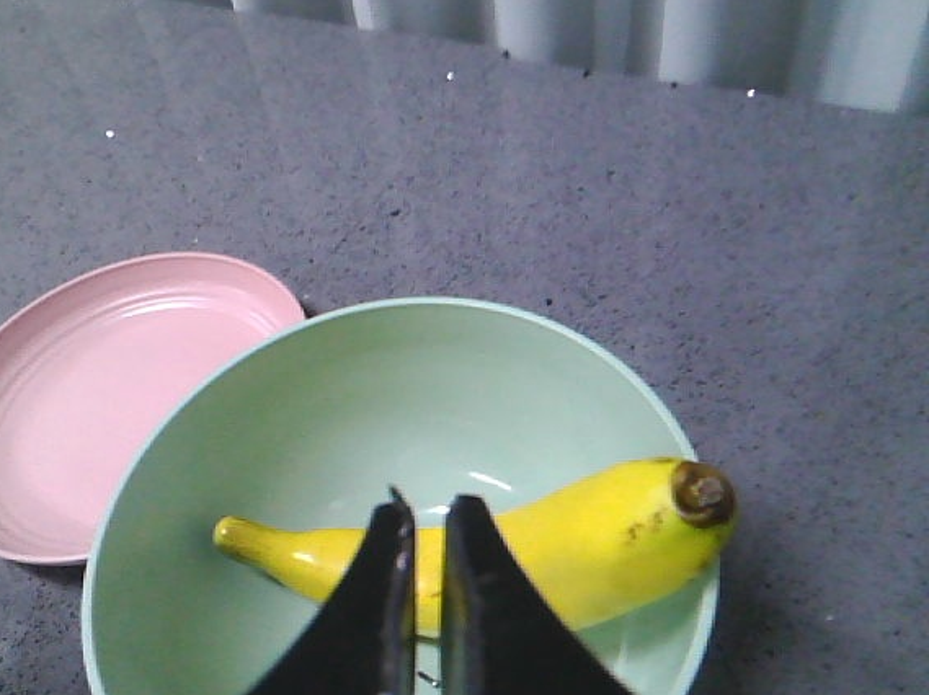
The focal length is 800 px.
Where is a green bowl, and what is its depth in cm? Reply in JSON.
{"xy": [211, 457], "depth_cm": 31.6}
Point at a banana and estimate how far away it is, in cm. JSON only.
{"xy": [537, 539], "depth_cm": 25.3}
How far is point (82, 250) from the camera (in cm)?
54.1
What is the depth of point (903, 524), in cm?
32.7
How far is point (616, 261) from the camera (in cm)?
45.7
